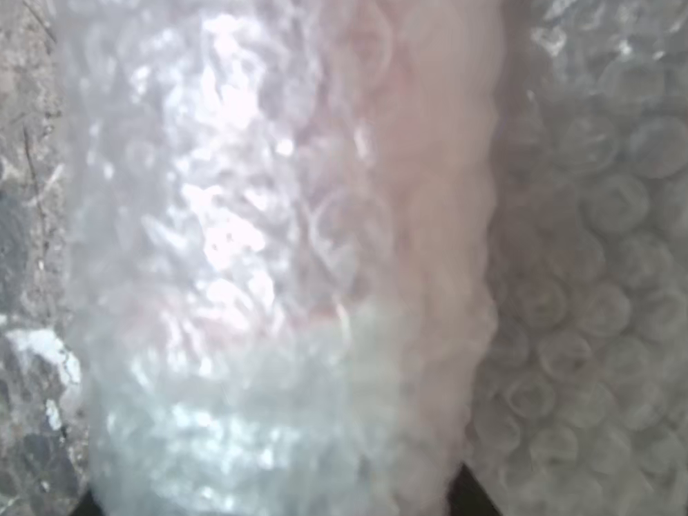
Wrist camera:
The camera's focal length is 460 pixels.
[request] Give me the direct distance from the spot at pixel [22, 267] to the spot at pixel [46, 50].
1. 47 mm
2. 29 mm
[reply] 1
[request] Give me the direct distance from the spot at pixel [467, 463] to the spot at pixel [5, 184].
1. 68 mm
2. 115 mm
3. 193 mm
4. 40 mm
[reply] 2
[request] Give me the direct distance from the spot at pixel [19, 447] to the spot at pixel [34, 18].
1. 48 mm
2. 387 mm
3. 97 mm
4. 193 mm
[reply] 3
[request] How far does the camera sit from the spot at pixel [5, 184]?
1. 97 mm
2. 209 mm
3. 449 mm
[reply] 1
